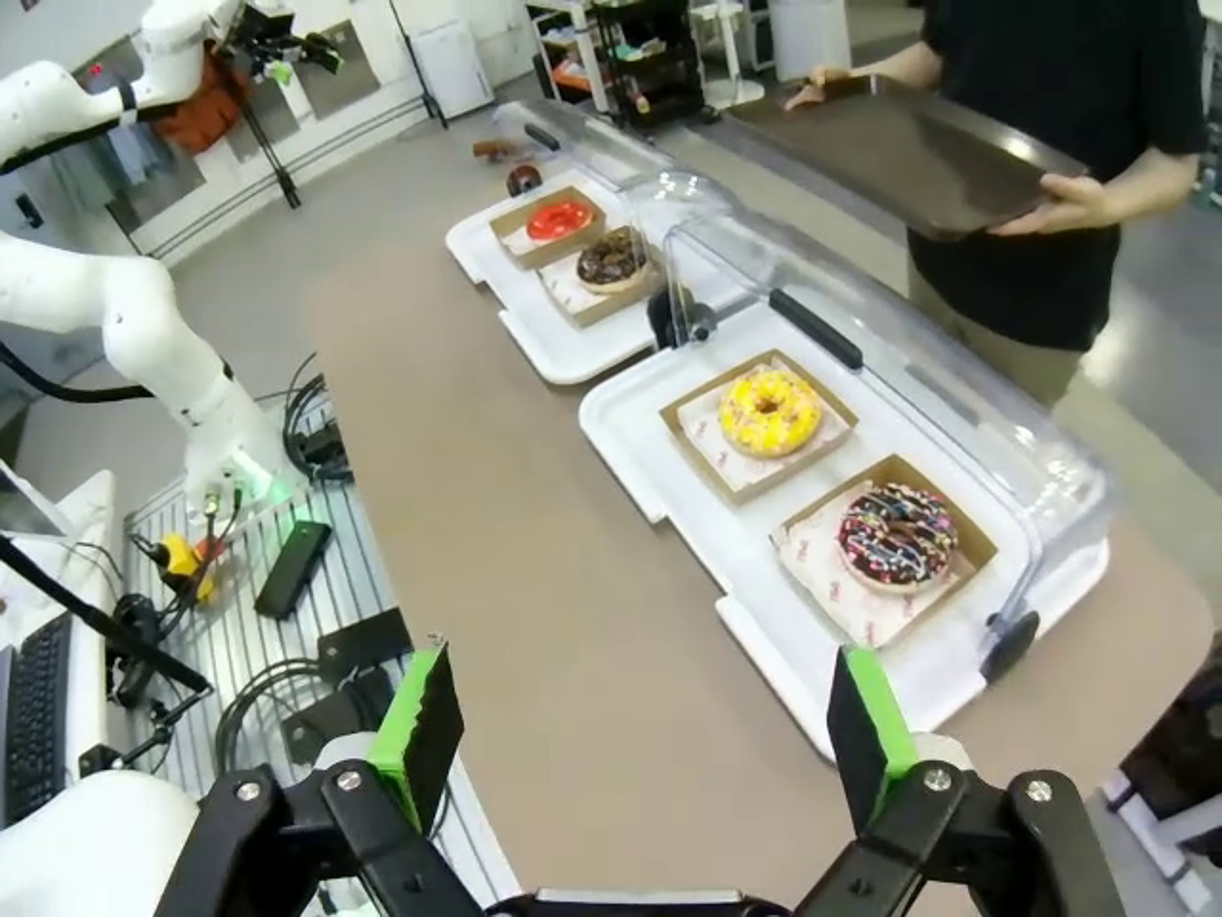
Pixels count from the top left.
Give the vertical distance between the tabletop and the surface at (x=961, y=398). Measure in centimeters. 19.0
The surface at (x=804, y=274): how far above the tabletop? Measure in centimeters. 19.2
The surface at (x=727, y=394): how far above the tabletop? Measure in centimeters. 3.2
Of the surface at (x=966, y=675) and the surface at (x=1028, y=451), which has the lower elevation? surface at (x=966, y=675)
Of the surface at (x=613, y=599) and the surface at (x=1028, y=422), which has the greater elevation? surface at (x=1028, y=422)
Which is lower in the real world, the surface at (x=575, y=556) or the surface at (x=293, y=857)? surface at (x=575, y=556)
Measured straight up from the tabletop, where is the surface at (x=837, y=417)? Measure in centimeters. 1.9
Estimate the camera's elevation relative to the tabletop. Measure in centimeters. 51.5
